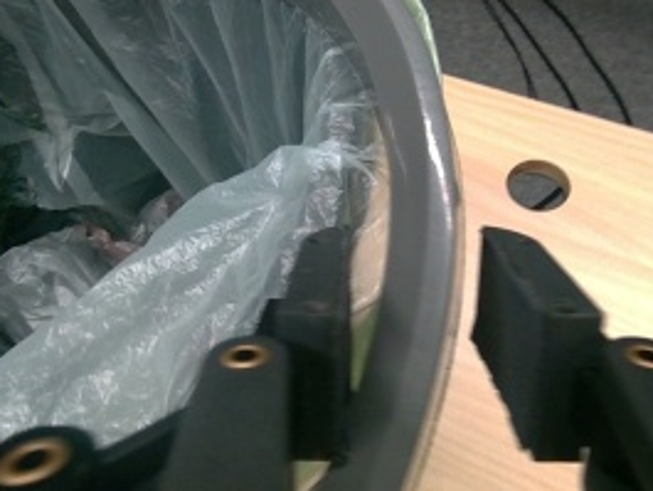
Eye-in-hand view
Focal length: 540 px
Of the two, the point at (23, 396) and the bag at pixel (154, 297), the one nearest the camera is the point at (23, 396).
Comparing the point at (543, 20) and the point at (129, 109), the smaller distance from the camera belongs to the point at (129, 109).
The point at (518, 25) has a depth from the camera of 135.1 cm.
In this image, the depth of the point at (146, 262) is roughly 12.3 cm.
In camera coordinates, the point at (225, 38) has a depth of 20.4 cm.
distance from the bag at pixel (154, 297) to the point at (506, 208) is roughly 34.3 cm
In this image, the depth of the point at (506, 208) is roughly 40.9 cm.
